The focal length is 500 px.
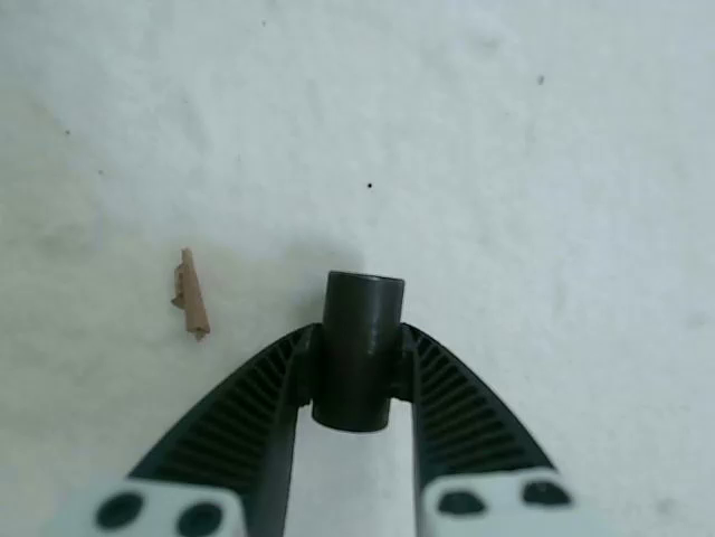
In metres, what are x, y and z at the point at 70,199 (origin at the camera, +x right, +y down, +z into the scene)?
(-0.071, -0.017, 0.121)

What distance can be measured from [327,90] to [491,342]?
0.255ft

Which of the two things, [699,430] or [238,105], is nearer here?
[238,105]

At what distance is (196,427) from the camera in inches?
3.50

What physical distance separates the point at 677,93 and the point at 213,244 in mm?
125

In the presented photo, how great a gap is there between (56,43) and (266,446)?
0.10 m

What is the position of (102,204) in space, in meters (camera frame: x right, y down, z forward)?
(-0.064, -0.016, 0.122)

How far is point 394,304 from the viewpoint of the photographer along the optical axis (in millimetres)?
116

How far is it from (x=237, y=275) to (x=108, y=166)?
1.56 inches

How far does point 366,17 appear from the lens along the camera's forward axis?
12.3 centimetres

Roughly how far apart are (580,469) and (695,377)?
0.136ft

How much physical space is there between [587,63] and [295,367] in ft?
0.34

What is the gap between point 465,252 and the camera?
13.2 cm

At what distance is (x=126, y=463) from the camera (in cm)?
13.1

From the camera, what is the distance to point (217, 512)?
0.233 ft

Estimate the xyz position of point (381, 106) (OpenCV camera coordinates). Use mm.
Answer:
(3, -40, 125)

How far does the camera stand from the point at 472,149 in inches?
5.05

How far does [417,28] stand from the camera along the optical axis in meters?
0.12

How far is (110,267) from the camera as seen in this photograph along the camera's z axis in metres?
0.12
